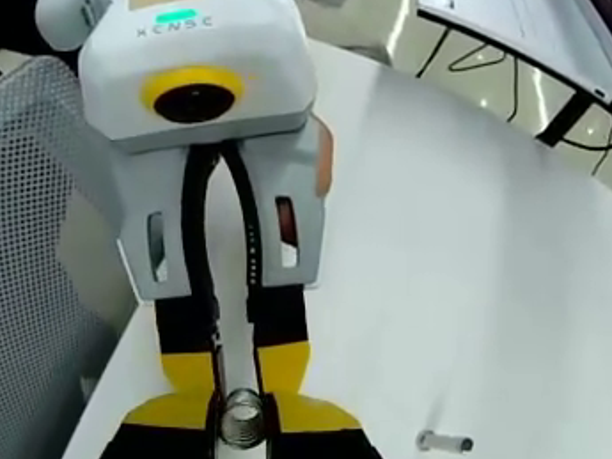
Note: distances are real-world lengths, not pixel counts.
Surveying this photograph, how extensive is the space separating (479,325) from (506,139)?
9.47 inches

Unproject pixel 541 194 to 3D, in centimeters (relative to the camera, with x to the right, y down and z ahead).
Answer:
(28.4, -4.1, 38.3)

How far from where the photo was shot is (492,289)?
1.035ft

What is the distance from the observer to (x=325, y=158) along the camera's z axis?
148 mm

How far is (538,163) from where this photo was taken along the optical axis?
0.40 m

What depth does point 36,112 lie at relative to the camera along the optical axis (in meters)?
0.16

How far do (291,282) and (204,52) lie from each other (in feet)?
0.30

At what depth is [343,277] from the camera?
296 mm

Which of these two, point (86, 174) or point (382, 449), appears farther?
point (382, 449)

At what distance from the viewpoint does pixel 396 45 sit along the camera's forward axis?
1.70 metres

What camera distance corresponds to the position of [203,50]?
0.261 ft

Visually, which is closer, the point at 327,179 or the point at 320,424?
the point at 320,424

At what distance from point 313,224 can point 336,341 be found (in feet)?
0.51

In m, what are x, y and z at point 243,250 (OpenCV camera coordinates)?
(-0.048, 0.017, 0.291)

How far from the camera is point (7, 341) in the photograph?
0.582ft

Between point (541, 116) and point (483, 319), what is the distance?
1810 millimetres

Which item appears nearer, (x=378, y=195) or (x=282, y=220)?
(x=282, y=220)

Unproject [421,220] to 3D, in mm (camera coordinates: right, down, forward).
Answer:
(106, -8, 332)

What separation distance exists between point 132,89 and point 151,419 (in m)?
0.09

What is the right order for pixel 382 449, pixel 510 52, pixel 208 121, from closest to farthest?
pixel 208 121, pixel 382 449, pixel 510 52

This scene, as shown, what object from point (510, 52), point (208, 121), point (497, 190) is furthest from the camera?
point (497, 190)

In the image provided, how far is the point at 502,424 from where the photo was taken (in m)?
0.26

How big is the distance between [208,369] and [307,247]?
61 millimetres
